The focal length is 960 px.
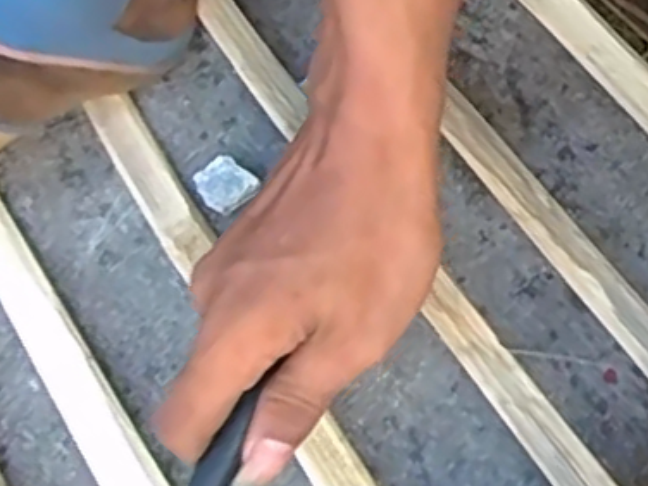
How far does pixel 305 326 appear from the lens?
30.7cm

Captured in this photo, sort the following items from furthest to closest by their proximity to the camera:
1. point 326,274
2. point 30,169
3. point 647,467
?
point 30,169, point 647,467, point 326,274

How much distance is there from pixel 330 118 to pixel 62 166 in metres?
0.201

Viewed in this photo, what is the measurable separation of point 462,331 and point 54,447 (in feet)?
0.606

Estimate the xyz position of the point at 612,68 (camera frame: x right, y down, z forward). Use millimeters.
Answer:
(130, -79, 422)

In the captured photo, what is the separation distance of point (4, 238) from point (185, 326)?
0.088 metres

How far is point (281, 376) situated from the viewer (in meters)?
0.321

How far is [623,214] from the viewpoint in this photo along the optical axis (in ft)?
1.414

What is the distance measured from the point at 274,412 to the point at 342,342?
0.036 metres

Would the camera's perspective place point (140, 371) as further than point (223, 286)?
Yes

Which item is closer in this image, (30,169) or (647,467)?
(647,467)

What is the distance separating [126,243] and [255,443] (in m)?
0.161

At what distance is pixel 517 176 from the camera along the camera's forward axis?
41.4cm

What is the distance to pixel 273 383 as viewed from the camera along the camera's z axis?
323mm

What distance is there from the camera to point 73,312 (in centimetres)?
44.8

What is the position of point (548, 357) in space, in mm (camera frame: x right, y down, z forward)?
(98, 50, 417)

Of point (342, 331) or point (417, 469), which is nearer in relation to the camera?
point (342, 331)

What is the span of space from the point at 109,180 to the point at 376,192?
0.199 metres

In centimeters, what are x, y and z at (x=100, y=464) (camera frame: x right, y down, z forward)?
(-9.4, 9.3, 42.4)

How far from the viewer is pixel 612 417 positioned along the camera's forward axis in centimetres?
40.9

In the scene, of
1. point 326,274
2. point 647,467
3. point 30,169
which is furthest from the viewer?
point 30,169

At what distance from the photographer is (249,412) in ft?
1.072

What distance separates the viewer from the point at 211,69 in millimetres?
474
